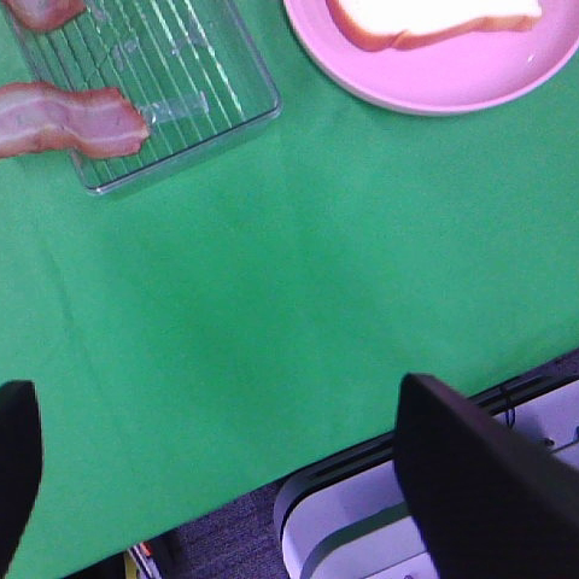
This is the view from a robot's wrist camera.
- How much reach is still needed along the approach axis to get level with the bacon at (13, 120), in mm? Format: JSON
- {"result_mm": 250}
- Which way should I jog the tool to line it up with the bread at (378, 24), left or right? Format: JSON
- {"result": "right"}
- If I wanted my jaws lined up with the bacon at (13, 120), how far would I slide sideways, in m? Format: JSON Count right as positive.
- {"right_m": -0.112}
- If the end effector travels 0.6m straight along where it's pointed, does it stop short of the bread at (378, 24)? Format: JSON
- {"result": false}
